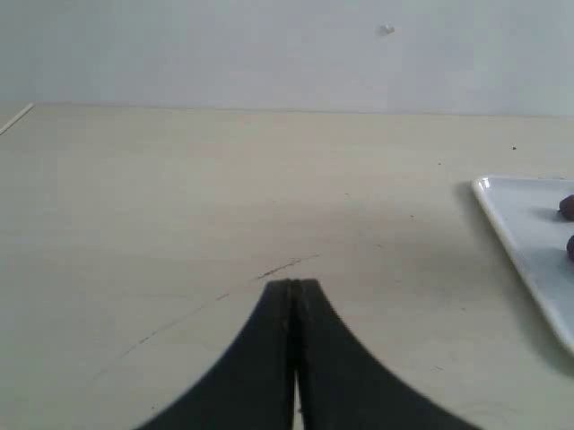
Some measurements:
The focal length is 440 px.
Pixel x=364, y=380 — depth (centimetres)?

7.1 cm

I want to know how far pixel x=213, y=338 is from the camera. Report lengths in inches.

12.9 in

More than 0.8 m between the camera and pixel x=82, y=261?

no

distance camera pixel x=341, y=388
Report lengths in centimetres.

6.8 cm

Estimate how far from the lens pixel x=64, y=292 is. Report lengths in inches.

14.2 in

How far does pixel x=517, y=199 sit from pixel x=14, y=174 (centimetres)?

56.6 cm

